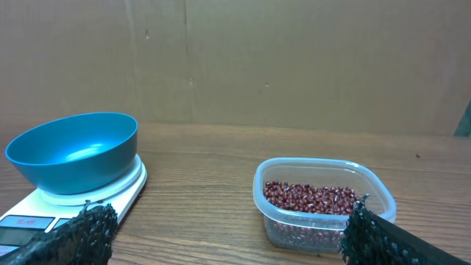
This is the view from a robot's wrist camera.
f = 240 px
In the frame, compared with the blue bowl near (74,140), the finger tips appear lower.
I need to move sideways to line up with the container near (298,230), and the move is 7.0 centimeters right.
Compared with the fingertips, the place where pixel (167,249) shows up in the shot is lower.
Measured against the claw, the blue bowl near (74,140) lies left.
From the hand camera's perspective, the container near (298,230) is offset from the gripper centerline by 13.6 centimeters down.
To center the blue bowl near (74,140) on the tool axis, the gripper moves 27.7 centimeters left and 11.4 centimeters down.
